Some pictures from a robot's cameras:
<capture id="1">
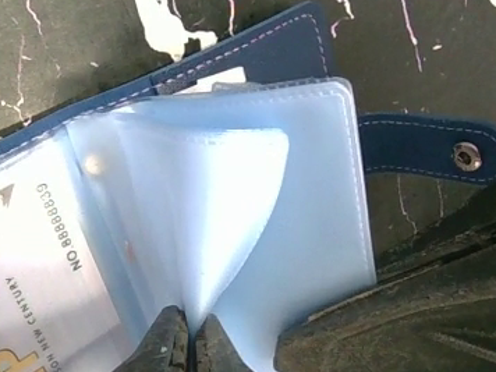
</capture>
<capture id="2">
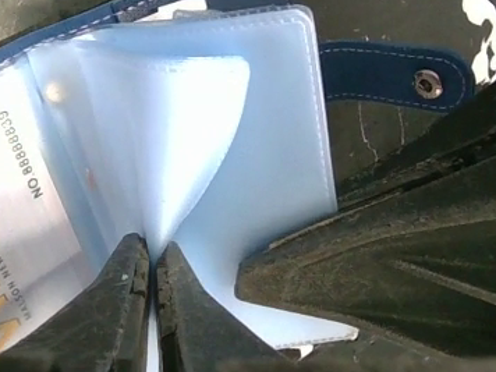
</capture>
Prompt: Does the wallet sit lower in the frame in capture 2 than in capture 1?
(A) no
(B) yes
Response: (A)

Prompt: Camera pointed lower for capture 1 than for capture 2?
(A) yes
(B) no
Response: (B)

